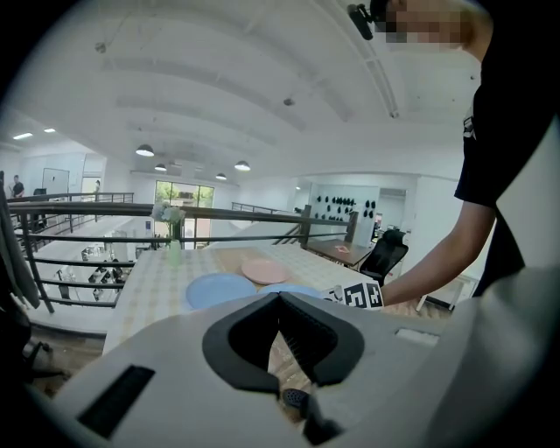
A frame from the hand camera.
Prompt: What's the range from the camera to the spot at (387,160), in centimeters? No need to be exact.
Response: 215 cm

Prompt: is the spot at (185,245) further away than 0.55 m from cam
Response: yes

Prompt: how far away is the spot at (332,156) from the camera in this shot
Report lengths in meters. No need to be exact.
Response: 3.03 m

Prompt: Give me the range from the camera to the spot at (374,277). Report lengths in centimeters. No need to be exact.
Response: 107 cm

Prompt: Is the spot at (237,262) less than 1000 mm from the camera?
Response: yes

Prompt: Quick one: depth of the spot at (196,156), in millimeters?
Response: 4243 mm

